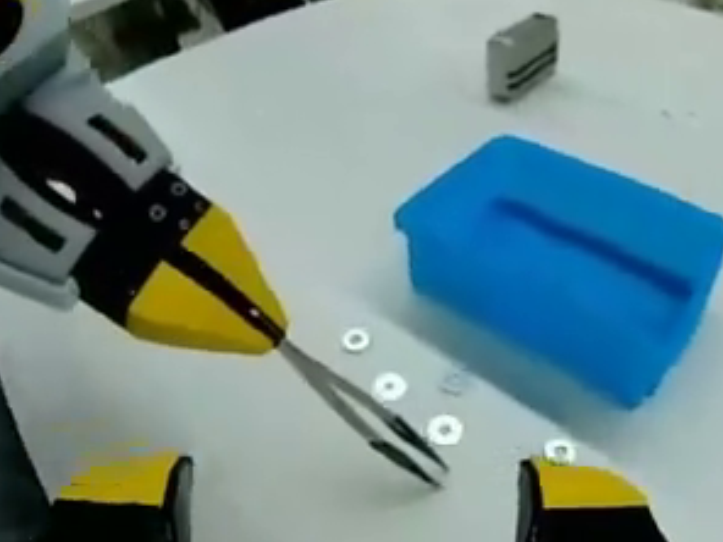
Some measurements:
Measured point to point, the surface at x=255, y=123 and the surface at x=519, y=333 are thirty-six centimetres apart.
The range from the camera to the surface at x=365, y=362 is twenty-eight centimetres.
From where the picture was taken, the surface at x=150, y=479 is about nine centimetres away.
